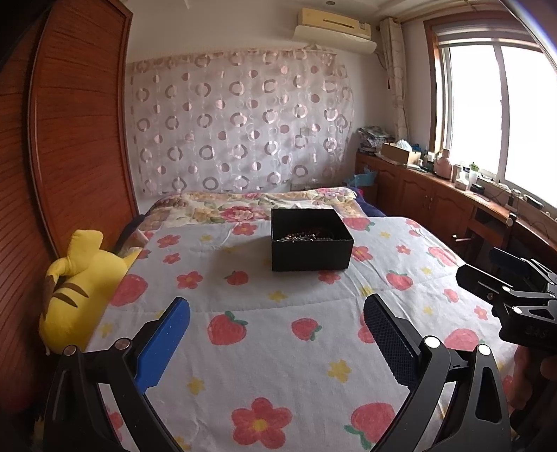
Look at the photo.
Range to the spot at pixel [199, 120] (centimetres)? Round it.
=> 180 cm
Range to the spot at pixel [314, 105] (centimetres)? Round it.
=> 193 cm
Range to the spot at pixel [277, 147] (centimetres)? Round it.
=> 209 cm
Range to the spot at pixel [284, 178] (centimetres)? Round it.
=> 224 cm
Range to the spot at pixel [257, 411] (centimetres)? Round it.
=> 14 cm
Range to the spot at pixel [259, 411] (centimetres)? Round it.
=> 14 cm
